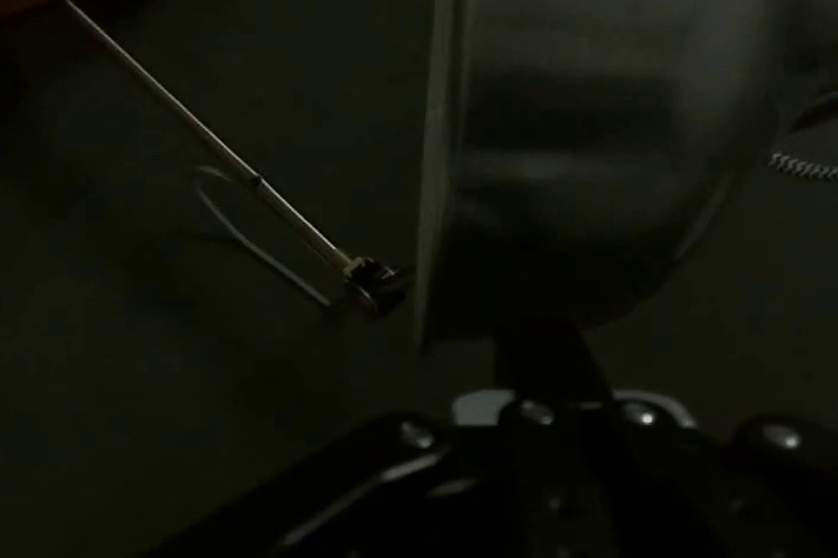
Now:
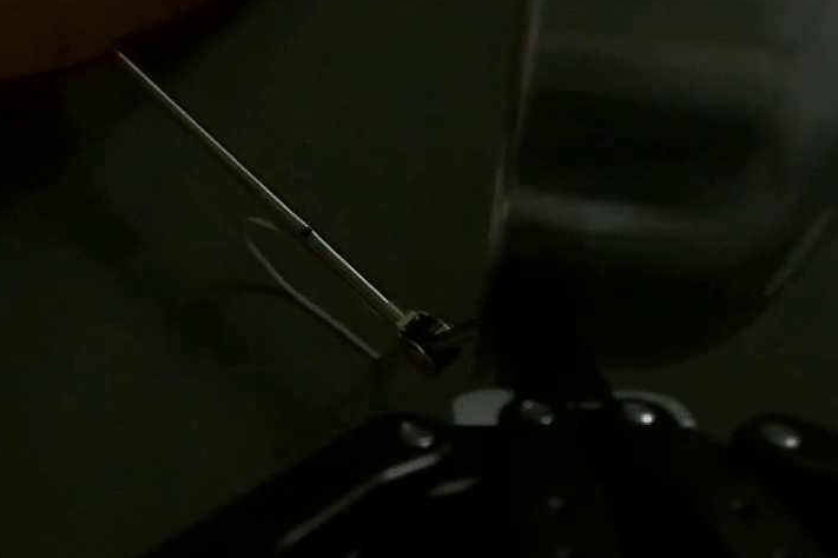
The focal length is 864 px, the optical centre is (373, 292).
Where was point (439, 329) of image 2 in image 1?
[384, 274]
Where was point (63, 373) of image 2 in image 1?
[15, 321]
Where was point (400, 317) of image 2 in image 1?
[347, 263]
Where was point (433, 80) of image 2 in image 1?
[382, 32]
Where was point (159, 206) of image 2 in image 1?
[110, 155]
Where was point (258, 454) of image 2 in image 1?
[210, 399]
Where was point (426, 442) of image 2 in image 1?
on the gripper
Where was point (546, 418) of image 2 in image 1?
on the gripper
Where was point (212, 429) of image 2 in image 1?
[165, 374]
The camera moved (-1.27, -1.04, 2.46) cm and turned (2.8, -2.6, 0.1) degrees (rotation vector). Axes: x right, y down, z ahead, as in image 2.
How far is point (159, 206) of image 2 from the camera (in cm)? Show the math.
In image 1: (110, 155)
Lens distortion: small
Without the rotation = (110, 155) rotated by (-2.8, 2.6, -0.1) degrees = (154, 200)
Disparity in y = 200 - 206 = -6 px, too small to triangulate
Depth: about 102.4 cm
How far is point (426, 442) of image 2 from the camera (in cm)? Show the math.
In image 1: it moves with the camera, so can't triangulate
Depth: about 12.1 cm
